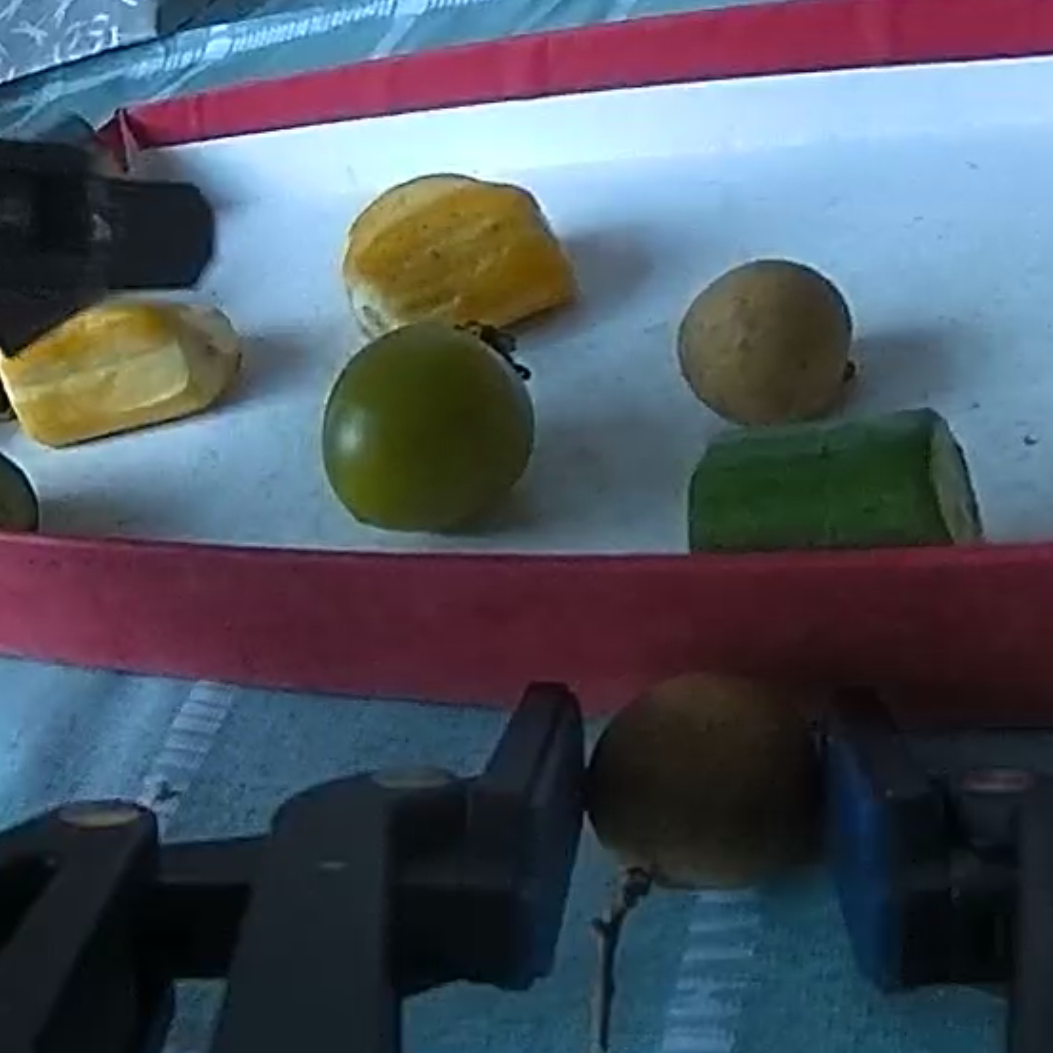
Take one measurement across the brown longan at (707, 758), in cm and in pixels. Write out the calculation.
Real size ≈ 2.1 cm
Opposite edges: (707, 673), (707, 888)
Size in pixels = 888 - 673 = 215 px
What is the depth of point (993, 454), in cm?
22.5
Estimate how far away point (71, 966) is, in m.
0.067
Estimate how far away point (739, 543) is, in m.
0.173
